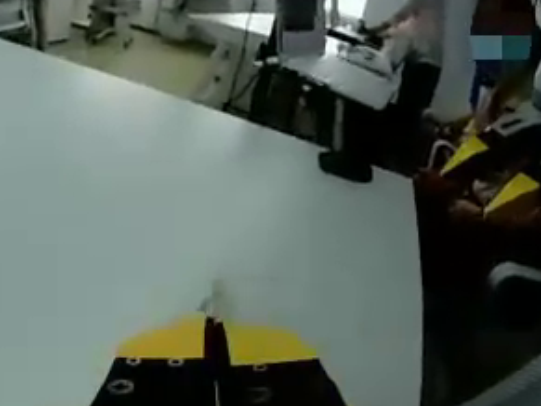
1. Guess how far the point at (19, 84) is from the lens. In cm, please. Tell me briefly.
Approximately 62.7 cm.
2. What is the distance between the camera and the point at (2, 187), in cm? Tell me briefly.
Roughly 38.1 cm from the viewpoint.
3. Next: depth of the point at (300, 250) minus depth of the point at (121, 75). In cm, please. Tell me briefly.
Close to -276.1 cm.
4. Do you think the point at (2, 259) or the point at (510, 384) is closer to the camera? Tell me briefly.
The point at (510, 384), by the look of it.
